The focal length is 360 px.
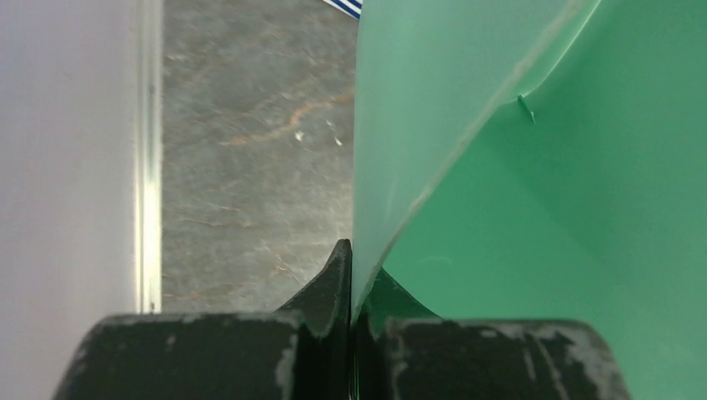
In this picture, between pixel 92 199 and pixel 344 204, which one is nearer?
pixel 344 204

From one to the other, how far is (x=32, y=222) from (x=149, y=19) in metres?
0.270

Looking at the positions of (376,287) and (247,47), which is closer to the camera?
(376,287)

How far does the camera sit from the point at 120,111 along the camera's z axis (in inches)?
18.07

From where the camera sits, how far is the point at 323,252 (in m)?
0.431

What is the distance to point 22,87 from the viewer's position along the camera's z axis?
1.198ft

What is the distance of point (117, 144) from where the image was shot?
46.4 centimetres

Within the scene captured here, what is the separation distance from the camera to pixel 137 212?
1.556 feet

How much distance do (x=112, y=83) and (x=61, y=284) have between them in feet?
0.828

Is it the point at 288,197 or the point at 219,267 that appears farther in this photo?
the point at 219,267

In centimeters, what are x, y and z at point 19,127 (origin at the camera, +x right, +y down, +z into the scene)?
(-34.8, -7.6, 36.6)

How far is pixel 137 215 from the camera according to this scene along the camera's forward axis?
1.557 feet

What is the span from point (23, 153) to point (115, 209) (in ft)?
0.391

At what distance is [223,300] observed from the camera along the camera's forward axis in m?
0.465

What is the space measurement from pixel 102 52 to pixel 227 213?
0.250m

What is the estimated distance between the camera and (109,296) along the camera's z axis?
47.8 centimetres

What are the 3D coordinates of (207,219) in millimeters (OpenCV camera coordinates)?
(-193, 23, 456)

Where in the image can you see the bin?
[542, 217]
